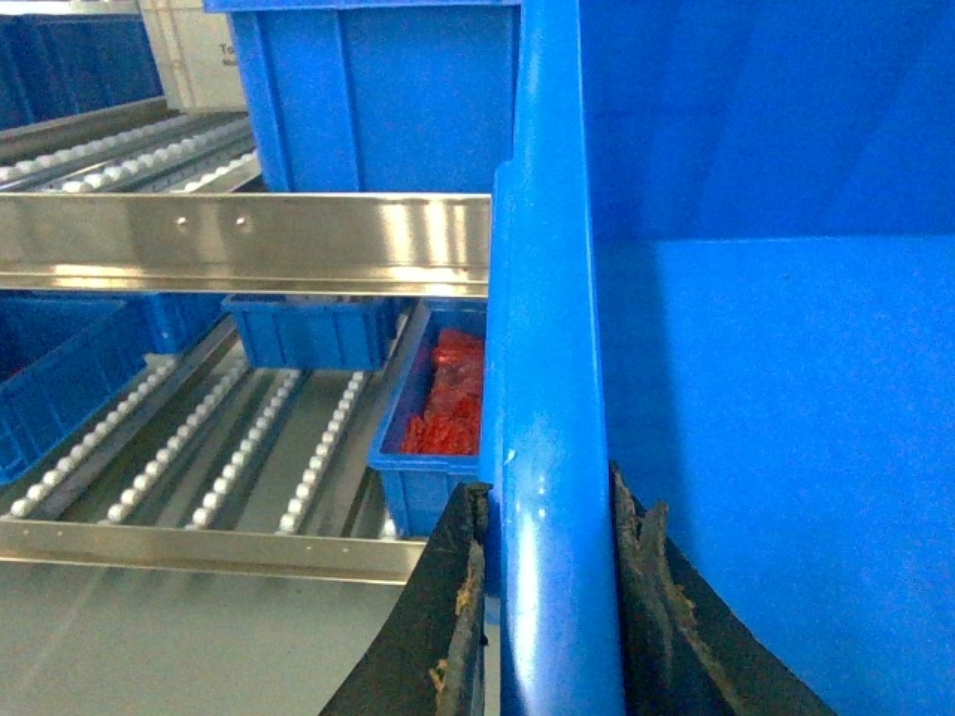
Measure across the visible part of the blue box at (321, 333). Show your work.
Actual span: about 32.0 cm
Edges: (240, 331), (389, 335)
Apparent span = sqrt((389 - 240)^2 + (335 - 331)^2) = 149 px
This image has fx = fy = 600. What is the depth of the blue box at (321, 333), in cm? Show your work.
Distance = focal length * actual span / apparent span = 600 * 32.0 / 149 = 128.9 cm
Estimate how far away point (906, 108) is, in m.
0.236
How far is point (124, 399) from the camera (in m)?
1.271
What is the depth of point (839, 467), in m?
0.247
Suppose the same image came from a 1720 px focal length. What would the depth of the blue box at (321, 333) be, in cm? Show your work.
Distance = focal length * actual span / apparent span = 1720 * 32.0 / 149 = 369.4 cm
